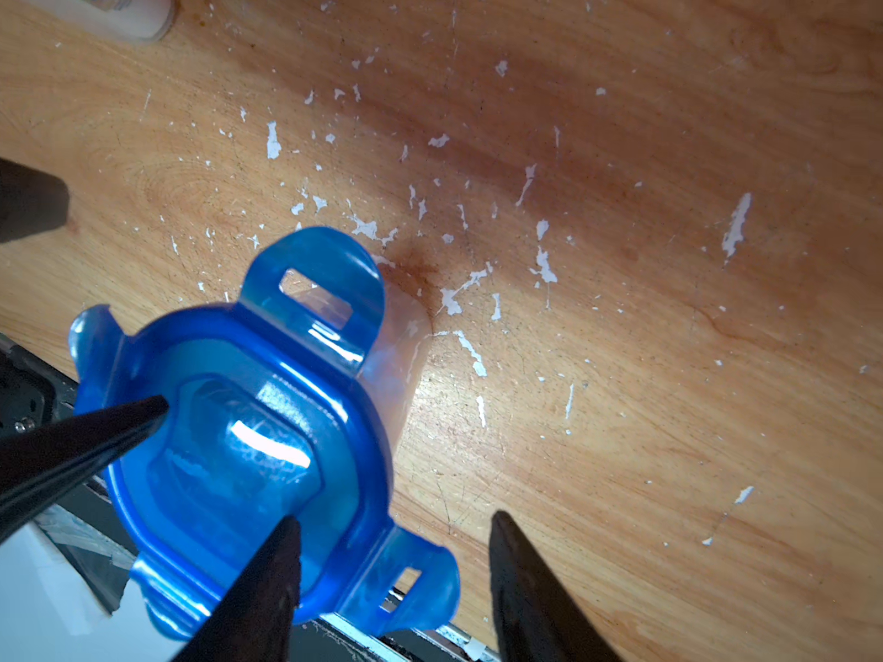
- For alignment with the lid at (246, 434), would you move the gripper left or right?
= left
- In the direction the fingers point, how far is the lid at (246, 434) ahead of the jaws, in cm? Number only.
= 1.0
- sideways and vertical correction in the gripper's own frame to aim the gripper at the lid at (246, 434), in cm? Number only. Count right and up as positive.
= (-3.9, 2.2)
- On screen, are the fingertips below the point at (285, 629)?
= no
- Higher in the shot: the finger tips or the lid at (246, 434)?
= the lid at (246, 434)
